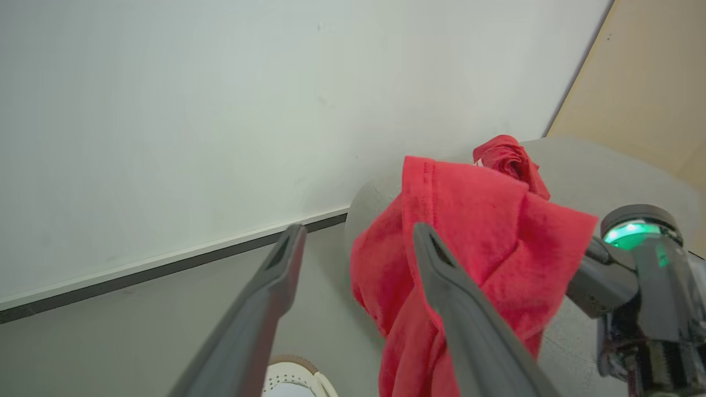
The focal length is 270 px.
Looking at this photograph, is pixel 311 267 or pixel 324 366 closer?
pixel 324 366

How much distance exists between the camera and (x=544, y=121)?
1423 millimetres

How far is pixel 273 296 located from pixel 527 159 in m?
0.485

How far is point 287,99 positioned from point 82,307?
713 mm

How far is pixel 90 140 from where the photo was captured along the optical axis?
487 millimetres

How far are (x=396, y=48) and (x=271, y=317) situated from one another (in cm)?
81.7

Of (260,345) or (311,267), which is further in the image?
(311,267)

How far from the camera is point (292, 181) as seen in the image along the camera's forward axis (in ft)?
2.596

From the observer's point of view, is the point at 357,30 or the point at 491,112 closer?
the point at 357,30

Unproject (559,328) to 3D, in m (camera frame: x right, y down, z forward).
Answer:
(0.284, 0.164, 0.359)

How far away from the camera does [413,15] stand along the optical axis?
69.3 cm

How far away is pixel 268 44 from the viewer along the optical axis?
0.563m

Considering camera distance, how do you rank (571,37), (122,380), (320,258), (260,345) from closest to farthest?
(260,345) < (122,380) < (320,258) < (571,37)

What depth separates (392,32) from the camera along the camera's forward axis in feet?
2.267

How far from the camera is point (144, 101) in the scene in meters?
0.500

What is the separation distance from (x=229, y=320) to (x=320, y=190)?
812 millimetres

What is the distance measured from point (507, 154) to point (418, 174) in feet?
1.148

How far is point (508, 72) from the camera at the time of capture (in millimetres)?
1029

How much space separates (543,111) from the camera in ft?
4.403

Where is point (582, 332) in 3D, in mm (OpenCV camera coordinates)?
(313, 167, 352)

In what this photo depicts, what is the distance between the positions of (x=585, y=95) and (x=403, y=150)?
2.967 feet

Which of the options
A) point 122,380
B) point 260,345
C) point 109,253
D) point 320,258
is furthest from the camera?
point 320,258

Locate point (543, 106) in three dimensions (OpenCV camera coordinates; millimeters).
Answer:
(958, -524, 1321)
